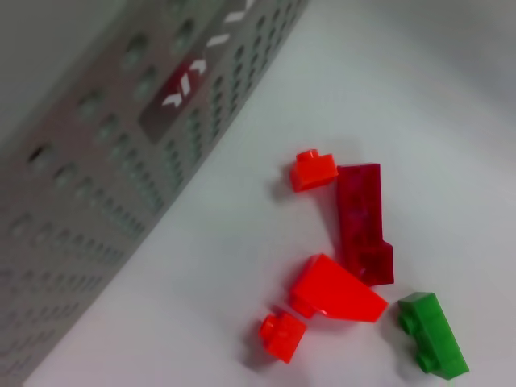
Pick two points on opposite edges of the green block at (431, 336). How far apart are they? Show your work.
Physical size ≈ 1.5 cm
Opposite edges: (415, 344), (450, 328)
Size in the image = √((450 - 415)² + (344 - 328)²) = 38 px
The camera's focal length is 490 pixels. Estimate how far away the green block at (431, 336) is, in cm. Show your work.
Distance = focal length · physical size / size in the image = 490 · 1.5 / 38 = 19.3 cm
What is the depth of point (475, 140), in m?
0.21
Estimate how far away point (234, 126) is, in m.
0.20
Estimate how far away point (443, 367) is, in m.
0.18
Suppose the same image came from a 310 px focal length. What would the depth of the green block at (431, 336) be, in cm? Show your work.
Distance = focal length · physical size / size in the image = 310 · 1.5 / 38 = 12.2 cm
